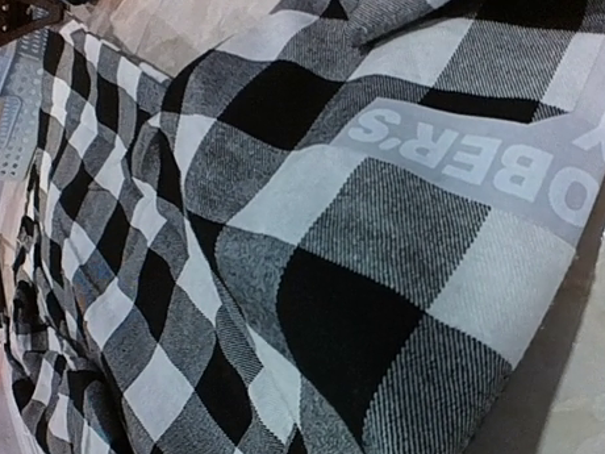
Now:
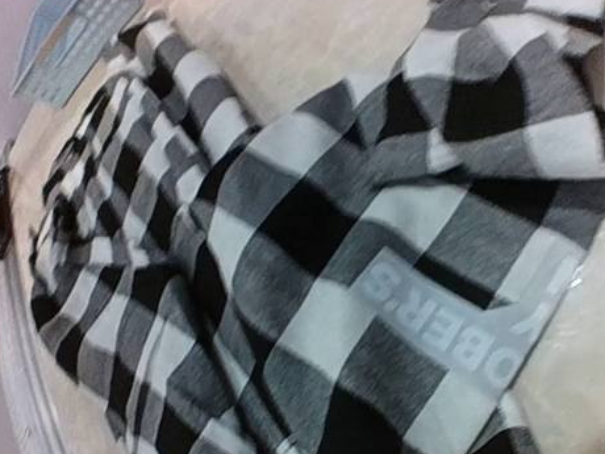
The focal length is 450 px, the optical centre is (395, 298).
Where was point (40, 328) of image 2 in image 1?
[21, 410]
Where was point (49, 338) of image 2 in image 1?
[29, 421]
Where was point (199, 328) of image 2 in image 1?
[113, 433]
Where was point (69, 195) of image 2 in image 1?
[30, 278]
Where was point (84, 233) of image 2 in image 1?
[42, 320]
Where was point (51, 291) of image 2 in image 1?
[27, 373]
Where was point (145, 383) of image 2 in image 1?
out of view
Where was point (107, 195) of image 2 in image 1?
[51, 285]
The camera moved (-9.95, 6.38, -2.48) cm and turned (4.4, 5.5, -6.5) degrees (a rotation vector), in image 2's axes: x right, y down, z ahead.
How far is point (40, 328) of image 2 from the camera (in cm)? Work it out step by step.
Same point in image 1: (21, 410)
Lens distortion: too large to triangulate
Estimated depth ≈ 30.4 cm
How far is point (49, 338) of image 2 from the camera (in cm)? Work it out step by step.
Same point in image 1: (29, 421)
Lens distortion: too large to triangulate
Estimated depth ≈ 29.8 cm
